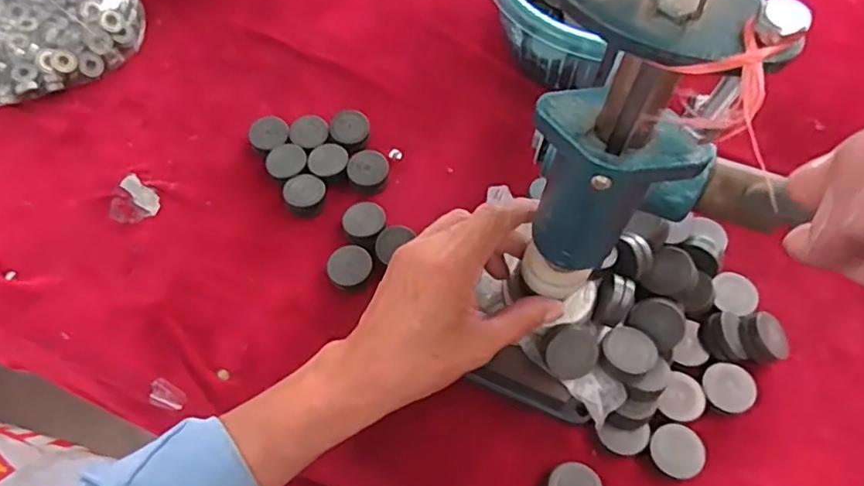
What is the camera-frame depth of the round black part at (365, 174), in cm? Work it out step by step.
Opposite edges: (368, 149), (368, 193)
True span across the line of sight ≈ 3.6 cm
Apparent span = 193 - 149 = 44 px
Focal length ≈ 600 px
Distance = focal length * true span / apparent span = 600 * 3.6 / 44 = 49.1 cm
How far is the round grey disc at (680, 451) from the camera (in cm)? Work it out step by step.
Opposite edges: (649, 451), (706, 451)
True span across the line of sight ≈ 3.6 cm
Apparent span = 706 - 649 = 57 px
Distance = focal length * true span / apparent span = 600 * 3.6 / 57 = 37.9 cm
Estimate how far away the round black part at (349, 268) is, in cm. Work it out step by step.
Opposite edges: (325, 268), (374, 268)
True span across the line of sight ≈ 3.6 cm
Apparent span = 374 - 325 = 49 px
Distance = focal length * true span / apparent span = 600 * 3.6 / 49 = 44.1 cm
